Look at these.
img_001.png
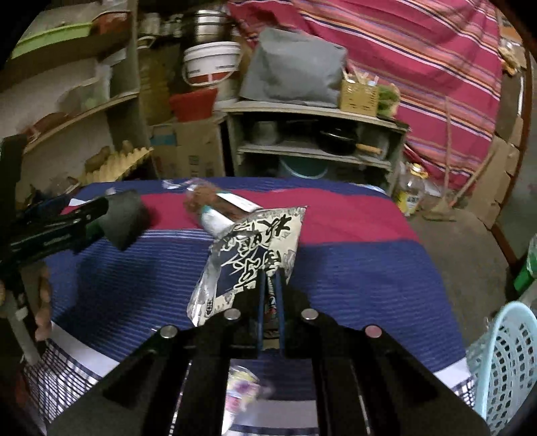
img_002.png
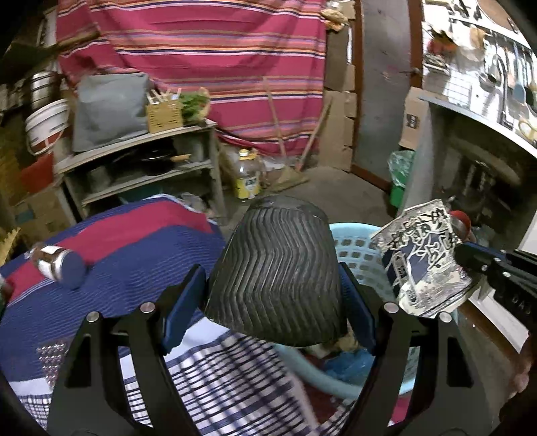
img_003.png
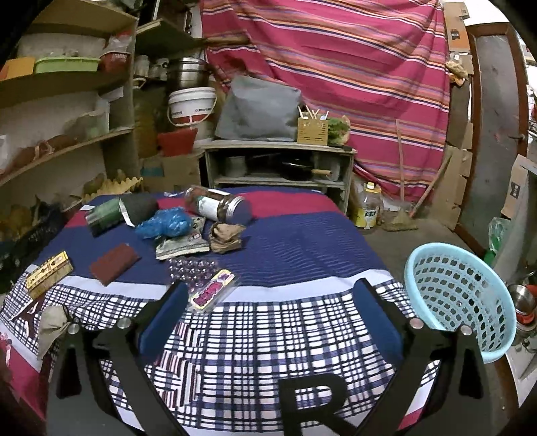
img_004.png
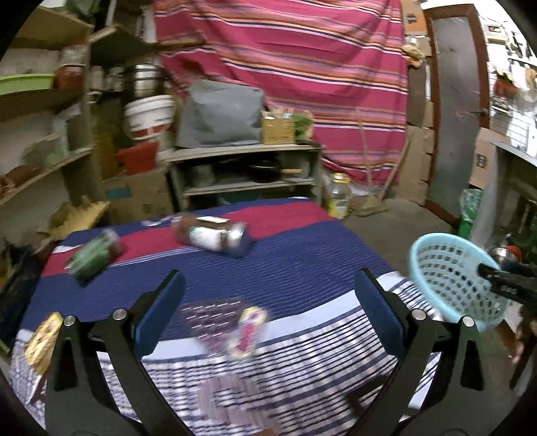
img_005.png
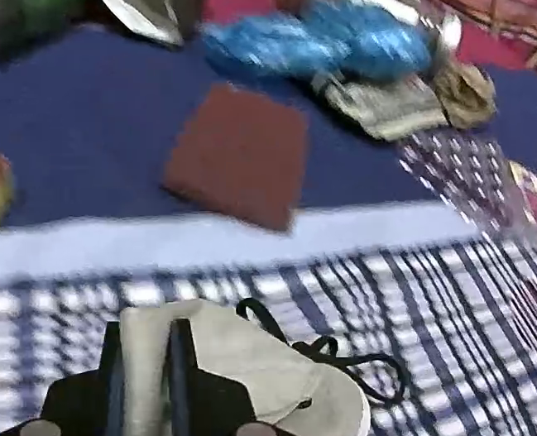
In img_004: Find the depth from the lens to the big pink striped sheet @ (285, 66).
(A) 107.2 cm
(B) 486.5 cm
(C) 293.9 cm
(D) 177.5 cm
A
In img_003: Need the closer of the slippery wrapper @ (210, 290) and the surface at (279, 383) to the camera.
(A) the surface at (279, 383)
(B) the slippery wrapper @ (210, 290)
A
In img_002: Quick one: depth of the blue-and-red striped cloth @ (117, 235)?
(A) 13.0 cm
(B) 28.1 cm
B
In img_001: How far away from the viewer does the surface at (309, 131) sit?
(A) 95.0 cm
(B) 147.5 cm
A
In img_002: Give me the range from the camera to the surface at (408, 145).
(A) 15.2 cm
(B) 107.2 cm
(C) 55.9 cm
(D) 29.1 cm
B
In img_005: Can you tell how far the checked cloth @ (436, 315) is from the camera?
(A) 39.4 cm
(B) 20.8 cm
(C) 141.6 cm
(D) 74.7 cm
B
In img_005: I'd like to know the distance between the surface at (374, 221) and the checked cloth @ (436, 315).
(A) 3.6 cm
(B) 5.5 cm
B
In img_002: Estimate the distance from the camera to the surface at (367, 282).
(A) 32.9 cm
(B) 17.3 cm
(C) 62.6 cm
A
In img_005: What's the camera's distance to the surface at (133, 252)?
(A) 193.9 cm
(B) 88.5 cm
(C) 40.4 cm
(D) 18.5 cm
D
